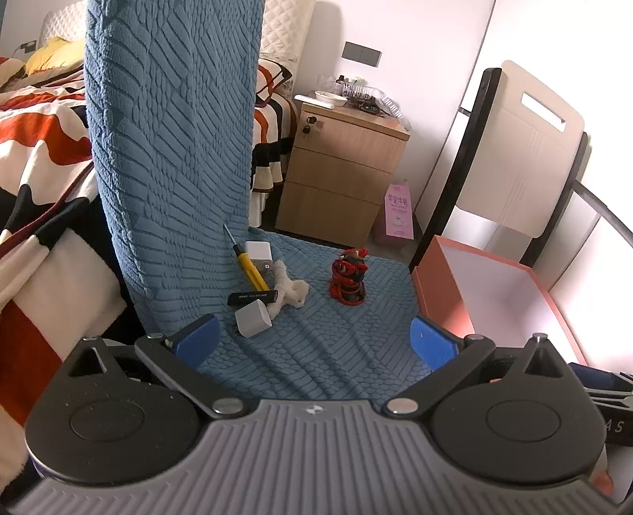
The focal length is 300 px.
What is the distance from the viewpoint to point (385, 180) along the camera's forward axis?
1122 millimetres

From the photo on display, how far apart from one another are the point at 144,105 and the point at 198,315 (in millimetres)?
278

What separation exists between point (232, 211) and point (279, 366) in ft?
0.945

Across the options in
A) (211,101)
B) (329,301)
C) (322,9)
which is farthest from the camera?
(322,9)

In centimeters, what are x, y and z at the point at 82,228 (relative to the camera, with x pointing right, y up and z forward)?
(-26.7, 2.2, 25.9)

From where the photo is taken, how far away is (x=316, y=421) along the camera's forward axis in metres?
0.056

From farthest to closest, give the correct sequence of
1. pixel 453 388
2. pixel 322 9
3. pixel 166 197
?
pixel 322 9, pixel 166 197, pixel 453 388

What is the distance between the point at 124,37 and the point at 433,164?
5.242ft

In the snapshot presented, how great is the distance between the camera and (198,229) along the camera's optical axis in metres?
0.366

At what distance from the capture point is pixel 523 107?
442 millimetres

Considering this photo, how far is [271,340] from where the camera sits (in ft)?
1.404

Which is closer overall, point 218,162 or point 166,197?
point 166,197

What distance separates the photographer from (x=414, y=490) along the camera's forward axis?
35 millimetres

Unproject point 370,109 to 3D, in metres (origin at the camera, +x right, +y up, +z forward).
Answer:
(0.225, 0.576, 1.122)

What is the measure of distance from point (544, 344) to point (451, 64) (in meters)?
1.556

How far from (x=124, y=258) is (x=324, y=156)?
3.096ft

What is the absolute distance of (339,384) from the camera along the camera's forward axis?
38.9cm

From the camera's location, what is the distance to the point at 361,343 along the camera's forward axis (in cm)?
45.4

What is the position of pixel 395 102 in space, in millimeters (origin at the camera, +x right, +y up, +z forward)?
(396, 728, 1320)

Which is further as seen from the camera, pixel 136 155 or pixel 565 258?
pixel 565 258

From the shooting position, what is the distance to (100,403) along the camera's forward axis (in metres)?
0.049

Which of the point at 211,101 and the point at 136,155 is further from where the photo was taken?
the point at 211,101

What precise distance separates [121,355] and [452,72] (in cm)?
162.1
